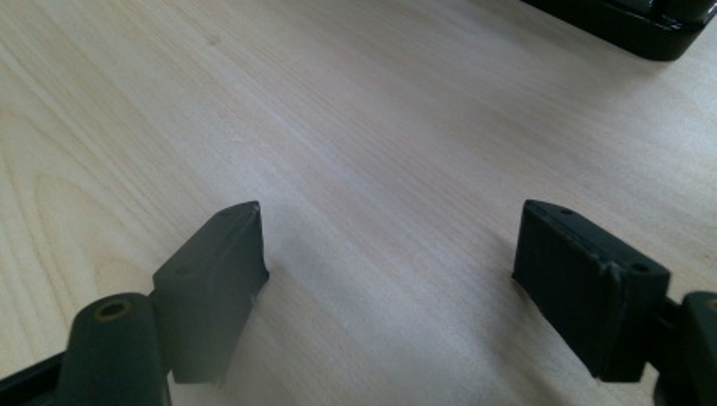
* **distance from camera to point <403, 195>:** 12 cm
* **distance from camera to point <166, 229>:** 11 cm
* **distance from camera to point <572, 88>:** 14 cm
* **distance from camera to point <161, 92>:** 14 cm
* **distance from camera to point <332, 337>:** 10 cm
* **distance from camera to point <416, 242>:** 11 cm
